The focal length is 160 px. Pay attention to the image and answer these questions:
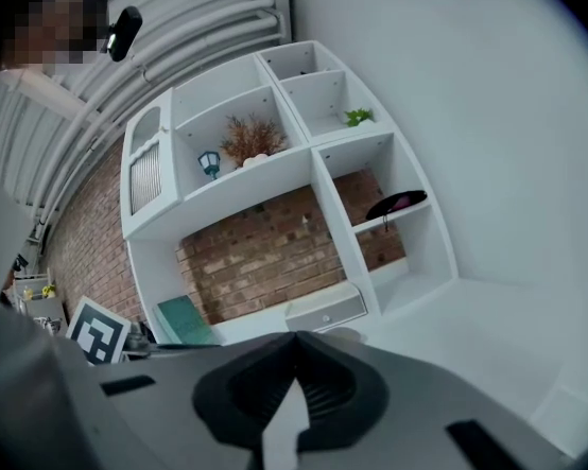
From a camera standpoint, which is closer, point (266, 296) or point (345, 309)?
point (345, 309)

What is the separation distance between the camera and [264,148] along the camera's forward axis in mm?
534

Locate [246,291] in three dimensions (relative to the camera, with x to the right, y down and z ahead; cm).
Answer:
(-21.5, 25.3, 68.2)

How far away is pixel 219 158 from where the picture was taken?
1.771 ft

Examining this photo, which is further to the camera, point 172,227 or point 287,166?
point 172,227

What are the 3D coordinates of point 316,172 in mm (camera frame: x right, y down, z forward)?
(67, -186, 458)

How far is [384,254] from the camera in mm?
662

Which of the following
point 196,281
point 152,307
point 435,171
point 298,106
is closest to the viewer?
point 435,171

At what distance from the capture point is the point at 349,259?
1.471 ft

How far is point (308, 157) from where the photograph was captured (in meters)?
0.46

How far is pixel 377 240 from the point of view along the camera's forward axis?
2.210ft

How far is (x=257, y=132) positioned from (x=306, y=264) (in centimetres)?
55.0

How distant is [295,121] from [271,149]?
5.91 inches

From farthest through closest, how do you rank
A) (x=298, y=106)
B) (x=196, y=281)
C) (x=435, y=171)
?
(x=196, y=281), (x=298, y=106), (x=435, y=171)

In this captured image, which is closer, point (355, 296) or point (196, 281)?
point (355, 296)

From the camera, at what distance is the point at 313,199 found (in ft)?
2.35

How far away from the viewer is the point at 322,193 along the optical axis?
1.641ft

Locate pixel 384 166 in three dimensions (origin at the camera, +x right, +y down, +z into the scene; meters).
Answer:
(0.326, -0.255, 0.516)

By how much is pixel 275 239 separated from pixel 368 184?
0.51 meters

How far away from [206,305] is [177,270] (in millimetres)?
217

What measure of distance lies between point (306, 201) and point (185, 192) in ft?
1.58

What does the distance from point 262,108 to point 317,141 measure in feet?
1.05

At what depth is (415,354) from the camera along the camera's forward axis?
195mm
